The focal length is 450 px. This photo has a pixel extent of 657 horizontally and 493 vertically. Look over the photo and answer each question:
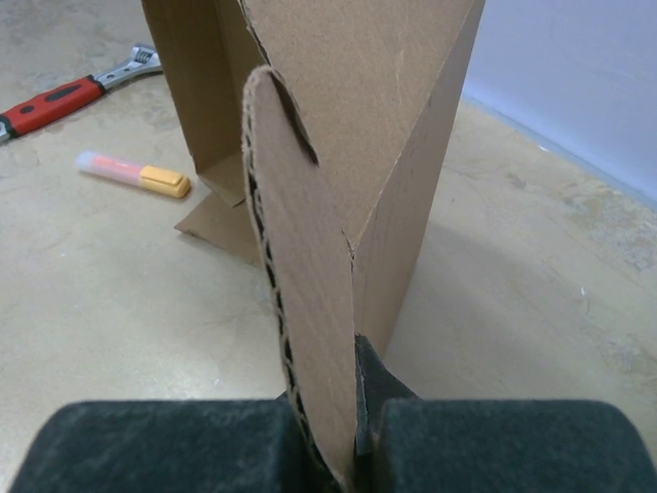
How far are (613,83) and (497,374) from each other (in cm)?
32.7

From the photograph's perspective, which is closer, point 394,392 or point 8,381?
point 394,392

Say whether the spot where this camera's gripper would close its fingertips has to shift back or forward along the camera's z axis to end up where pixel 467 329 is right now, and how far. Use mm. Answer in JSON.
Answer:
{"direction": "forward", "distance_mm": 215}

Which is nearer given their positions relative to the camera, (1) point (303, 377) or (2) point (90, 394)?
(1) point (303, 377)

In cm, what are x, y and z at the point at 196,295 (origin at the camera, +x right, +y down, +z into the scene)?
(-11.0, 4.1, 38.1)

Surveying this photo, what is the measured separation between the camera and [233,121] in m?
0.414

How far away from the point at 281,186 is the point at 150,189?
0.408 meters

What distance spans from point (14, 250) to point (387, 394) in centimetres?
43.1

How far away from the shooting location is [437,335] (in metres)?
0.359

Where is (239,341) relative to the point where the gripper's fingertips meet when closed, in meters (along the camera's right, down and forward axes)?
(-0.077, 0.047, 0.209)

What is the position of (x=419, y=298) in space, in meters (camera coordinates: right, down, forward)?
(0.078, 0.045, 0.379)

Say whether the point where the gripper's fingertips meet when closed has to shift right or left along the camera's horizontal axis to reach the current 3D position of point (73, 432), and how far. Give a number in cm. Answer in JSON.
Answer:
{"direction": "left", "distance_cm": 2.6}

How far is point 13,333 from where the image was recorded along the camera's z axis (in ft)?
1.188

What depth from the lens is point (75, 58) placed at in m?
0.576

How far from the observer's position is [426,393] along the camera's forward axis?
331 millimetres

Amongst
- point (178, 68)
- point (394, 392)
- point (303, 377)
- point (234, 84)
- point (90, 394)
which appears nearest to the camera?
point (303, 377)

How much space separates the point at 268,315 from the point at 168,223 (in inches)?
5.45

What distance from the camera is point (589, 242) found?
413 mm

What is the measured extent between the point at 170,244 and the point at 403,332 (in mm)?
221

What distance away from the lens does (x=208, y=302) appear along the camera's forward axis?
1.237ft

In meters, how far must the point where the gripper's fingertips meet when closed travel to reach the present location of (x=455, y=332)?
0.238

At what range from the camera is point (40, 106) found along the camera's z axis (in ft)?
1.638

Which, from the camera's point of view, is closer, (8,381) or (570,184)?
(8,381)

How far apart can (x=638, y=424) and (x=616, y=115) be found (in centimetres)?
31.3

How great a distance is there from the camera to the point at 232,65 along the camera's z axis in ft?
1.215

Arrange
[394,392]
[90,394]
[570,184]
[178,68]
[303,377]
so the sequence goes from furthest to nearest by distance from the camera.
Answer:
[570,184] → [178,68] → [90,394] → [394,392] → [303,377]

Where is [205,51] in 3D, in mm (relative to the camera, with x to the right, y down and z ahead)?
(-96, -153, 357)
